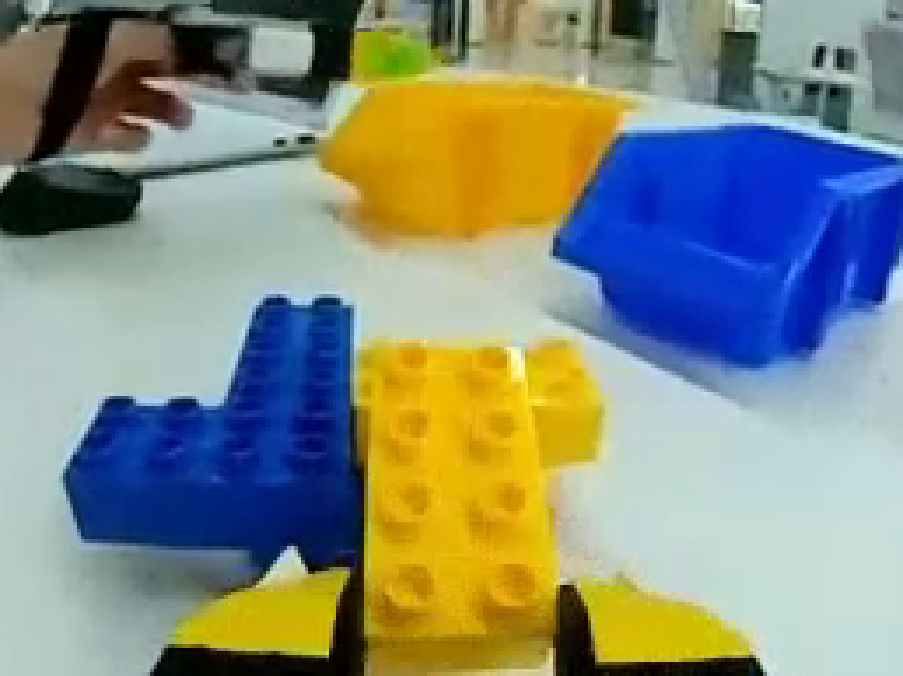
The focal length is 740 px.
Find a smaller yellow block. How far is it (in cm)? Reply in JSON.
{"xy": [460, 544], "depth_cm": 11.3}
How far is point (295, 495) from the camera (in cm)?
13.8
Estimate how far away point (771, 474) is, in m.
0.213
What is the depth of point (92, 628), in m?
0.139
